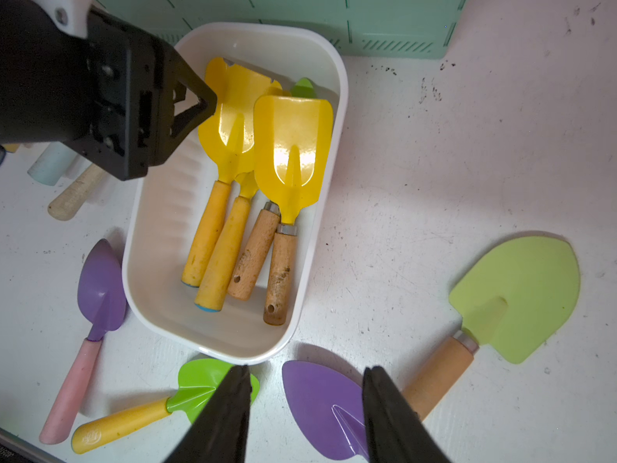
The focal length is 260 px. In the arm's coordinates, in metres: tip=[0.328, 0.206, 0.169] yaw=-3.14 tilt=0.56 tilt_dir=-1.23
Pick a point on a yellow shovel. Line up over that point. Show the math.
Yellow shovel: pixel (227, 130)
Where the gripper would land: (347, 301)
Gap right in the picture ≈ -0.114 m
Gap up in the picture ≈ 0.152 m
Picture right, in the arm's axes = (cos(yaw), sin(yaw)) = (cos(-3.14), sin(-3.14)) = (-1.000, -0.002)
Picture up, in the arm's axes = (-sin(yaw), cos(yaw)) = (0.002, -1.000)
Move = gap right × picture right + gap up × picture up = -0.114 × (-1.000, -0.002) + 0.152 × (0.002, -1.000) = (0.114, -0.152) m
Target = tip + move = (0.328, 0.206) + (0.114, -0.152) = (0.442, 0.054) m
Length of the move = √(0.114² + (-0.152)²) = 0.190 m
Lined up before moving (within 0.02 m)? 0.190 ≥ 0.02, so no
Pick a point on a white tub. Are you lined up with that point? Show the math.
White tub: pixel (283, 52)
Where the gripper would land: (347, 301)
Gap right in the picture ≈ -0.052 m
Gap up in the picture ≈ 0.206 m
Picture right, in the arm's axes = (cos(yaw), sin(yaw)) = (cos(-3.14), sin(-3.14)) = (-1.000, -0.002)
Picture up, in the arm's axes = (-sin(yaw), cos(yaw)) = (0.002, -1.000)
Move = gap right × picture right + gap up × picture up = -0.052 × (-1.000, -0.002) + 0.206 × (0.002, -1.000) = (0.052, -0.206) m
Target = tip + move = (0.328, 0.206) + (0.052, -0.206) = (0.380, 0.000) m
Length of the move = √(0.052² + (-0.206)²) = 0.212 m
Lined up (within 0.02 m)? 0.212 ≥ 0.02, so no
